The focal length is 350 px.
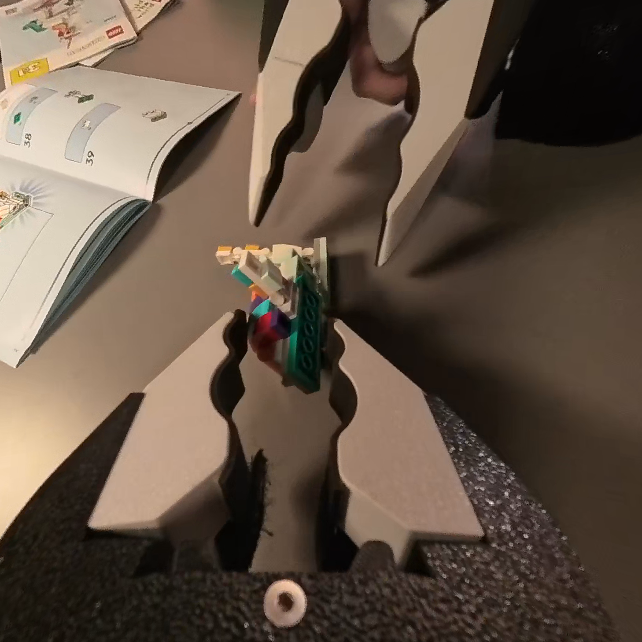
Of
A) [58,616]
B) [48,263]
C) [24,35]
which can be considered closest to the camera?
[58,616]

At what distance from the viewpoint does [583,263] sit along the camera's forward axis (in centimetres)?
19.5

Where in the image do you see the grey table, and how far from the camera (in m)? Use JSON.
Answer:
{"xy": [499, 300], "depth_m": 0.185}

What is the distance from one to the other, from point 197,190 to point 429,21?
149mm

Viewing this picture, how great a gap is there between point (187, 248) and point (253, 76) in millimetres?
172

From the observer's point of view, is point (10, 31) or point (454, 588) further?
point (10, 31)

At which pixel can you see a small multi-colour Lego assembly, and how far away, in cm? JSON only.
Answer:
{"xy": [304, 337], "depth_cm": 13.2}

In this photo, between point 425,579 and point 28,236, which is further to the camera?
point 28,236

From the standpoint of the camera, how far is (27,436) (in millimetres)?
152

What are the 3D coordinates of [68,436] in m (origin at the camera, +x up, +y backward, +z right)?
(-0.056, -0.152, -0.122)

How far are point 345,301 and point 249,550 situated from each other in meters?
0.122

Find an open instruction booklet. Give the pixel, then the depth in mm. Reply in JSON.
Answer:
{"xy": [41, 209], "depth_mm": 208}

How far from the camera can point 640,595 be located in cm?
12.3

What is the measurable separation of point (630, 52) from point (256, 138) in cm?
19.8

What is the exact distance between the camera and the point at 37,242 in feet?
0.645

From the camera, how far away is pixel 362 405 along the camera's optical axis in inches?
3.55

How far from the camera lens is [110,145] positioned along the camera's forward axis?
0.240 meters

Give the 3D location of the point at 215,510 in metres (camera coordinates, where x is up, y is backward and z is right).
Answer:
(-0.038, -0.064, -0.021)

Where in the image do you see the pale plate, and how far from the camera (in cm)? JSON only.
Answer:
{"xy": [321, 255], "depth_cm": 18.1}

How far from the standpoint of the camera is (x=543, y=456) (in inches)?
5.79

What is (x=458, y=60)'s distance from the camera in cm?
15.7
